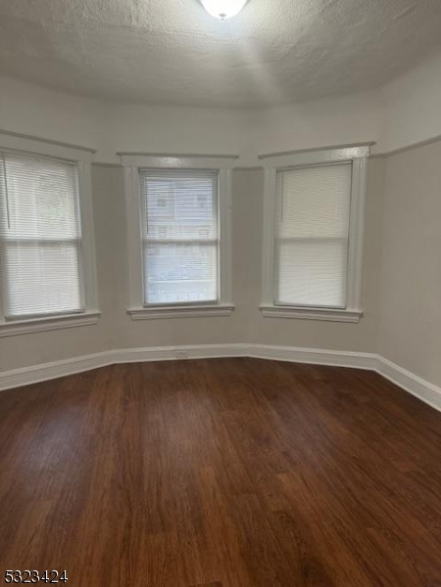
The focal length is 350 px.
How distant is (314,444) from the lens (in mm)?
2373

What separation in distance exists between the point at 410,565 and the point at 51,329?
3.34m

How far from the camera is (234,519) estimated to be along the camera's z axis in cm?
173

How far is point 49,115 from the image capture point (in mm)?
3303

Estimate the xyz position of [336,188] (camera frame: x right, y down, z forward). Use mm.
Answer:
(1206, -1094, 3635)

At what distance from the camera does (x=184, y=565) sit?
148 cm

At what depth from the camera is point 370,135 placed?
3.42 meters

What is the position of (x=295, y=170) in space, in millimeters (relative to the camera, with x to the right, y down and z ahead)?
(806, -1323, 3764)

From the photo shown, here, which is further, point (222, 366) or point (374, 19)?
point (222, 366)

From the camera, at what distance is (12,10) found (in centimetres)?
217

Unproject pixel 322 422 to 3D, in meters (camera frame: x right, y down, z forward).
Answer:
(0.78, 0.98, 2.67)

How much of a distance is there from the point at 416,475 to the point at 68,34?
3.65 meters

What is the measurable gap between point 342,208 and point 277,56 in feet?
5.13

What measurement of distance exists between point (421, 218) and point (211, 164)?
84.1 inches

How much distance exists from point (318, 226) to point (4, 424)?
11.0 feet

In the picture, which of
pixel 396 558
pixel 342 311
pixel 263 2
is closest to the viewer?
pixel 396 558

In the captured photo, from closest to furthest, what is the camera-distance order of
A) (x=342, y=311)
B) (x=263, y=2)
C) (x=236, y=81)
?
1. (x=263, y=2)
2. (x=236, y=81)
3. (x=342, y=311)

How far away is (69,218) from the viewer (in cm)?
356

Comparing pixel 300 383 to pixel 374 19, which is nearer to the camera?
pixel 374 19

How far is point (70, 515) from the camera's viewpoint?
5.77 ft

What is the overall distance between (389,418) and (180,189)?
9.73 ft

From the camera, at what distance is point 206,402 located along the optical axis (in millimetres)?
2996

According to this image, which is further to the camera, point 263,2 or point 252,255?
point 252,255
